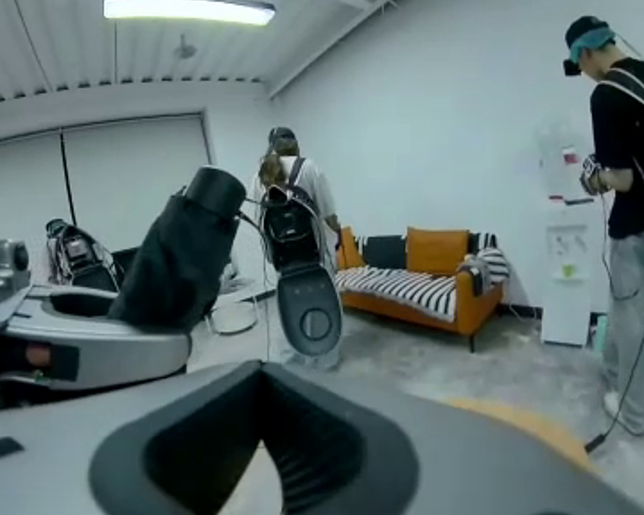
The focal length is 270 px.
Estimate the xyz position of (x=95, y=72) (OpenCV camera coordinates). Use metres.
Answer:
(-2.096, -1.776, 1.674)

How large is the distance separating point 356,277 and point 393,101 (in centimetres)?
155.9

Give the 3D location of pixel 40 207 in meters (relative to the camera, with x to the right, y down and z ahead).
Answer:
(-2.841, -0.469, 1.828)

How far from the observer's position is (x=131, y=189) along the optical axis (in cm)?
243.8

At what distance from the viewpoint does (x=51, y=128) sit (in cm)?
173.2

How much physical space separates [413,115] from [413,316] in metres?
1.556

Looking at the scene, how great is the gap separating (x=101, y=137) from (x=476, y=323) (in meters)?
3.775

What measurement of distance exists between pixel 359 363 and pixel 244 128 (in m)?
2.852

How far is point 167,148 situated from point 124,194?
74.5 centimetres

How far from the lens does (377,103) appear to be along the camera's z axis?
7.344ft

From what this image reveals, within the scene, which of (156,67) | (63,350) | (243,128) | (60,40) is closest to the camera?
(63,350)

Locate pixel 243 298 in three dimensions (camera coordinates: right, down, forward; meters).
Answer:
(-0.778, 0.423, 2.617)

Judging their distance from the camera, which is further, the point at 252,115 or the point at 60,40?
the point at 252,115

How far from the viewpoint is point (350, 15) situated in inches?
75.86

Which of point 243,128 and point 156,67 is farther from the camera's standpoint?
point 243,128

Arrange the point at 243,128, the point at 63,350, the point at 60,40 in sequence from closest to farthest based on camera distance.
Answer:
the point at 63,350
the point at 60,40
the point at 243,128

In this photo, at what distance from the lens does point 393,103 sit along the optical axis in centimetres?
213.1

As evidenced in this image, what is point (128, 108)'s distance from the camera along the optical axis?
2.144 meters

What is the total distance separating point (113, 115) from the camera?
209.0 cm

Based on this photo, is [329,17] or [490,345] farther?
[329,17]

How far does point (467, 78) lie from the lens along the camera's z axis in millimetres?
1636

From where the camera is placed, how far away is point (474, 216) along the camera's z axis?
6.404 ft

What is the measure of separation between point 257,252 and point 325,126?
5.493ft
